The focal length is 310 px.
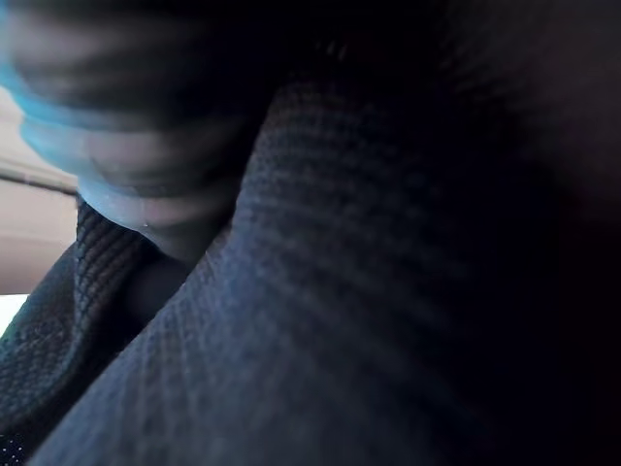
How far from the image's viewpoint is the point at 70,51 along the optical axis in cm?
4.0

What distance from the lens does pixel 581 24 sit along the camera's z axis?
0.05 metres

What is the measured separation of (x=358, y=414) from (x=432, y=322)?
13 mm

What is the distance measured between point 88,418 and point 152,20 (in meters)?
0.06

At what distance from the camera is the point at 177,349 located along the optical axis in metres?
0.04

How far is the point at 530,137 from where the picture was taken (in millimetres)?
42

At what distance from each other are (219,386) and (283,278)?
0.62 inches

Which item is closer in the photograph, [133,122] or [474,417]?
[474,417]

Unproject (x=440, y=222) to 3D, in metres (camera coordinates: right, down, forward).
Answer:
(0.018, -0.003, 0.039)

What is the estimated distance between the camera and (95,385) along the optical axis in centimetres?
5.1

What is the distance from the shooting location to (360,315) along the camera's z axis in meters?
0.04

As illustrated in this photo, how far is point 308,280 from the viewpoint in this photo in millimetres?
41

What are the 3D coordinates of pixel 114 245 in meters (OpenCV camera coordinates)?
(-0.041, 0.000, 0.069)

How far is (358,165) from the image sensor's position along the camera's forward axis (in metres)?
0.04

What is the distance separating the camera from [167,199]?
0.206 feet

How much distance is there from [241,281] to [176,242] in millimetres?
26

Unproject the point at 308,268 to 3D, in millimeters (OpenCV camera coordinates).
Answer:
(1, 3, 41)

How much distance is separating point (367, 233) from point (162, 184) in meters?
0.04

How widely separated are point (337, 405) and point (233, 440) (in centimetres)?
1.5
